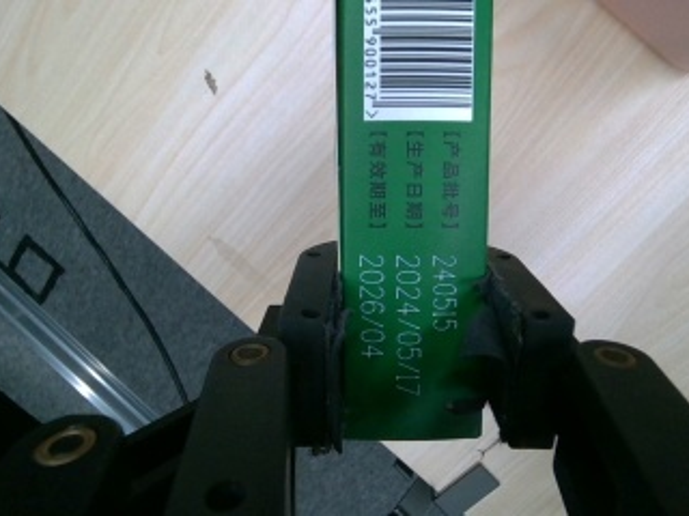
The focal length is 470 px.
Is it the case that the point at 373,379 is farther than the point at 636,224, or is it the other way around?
the point at 636,224

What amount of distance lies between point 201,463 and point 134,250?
1078 mm

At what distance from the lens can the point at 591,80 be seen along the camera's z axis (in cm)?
27.2

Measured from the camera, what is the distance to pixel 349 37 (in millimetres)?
86

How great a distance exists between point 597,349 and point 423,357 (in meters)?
0.032

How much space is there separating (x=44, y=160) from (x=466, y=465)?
3.568 feet

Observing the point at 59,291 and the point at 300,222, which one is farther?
the point at 59,291

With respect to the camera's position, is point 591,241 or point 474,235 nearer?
point 474,235

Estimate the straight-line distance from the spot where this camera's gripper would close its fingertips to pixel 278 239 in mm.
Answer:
216

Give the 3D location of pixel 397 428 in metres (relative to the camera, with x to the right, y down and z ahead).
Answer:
(0.011, 0.035, 0.094)

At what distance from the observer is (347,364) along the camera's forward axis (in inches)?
3.66

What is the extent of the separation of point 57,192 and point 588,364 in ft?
3.910

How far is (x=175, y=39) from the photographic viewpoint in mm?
310

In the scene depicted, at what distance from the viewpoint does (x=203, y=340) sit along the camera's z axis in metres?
1.045

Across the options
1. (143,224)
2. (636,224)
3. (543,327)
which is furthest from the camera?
(143,224)

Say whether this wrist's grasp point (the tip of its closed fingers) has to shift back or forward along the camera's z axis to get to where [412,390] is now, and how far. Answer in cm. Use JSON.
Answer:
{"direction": "back", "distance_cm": 2.0}

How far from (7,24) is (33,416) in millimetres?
1068

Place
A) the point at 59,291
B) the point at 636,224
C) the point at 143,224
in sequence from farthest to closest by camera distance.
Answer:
the point at 59,291, the point at 143,224, the point at 636,224

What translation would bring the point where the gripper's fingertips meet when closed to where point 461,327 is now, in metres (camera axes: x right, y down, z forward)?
(0.009, 0.006, -0.022)

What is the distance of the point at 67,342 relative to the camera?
1.092m

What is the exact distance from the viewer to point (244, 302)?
0.331m

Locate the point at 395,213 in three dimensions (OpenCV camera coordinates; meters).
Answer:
(0.010, -0.008, 0.090)

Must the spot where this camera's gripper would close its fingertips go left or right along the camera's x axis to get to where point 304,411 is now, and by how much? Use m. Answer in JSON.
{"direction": "left", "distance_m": 0.021}

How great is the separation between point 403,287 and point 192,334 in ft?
3.376

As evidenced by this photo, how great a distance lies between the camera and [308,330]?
2.99 inches

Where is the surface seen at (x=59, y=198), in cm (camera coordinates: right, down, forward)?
(-62.5, -13.0, 104.7)

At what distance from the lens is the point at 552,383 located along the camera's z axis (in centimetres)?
7.7
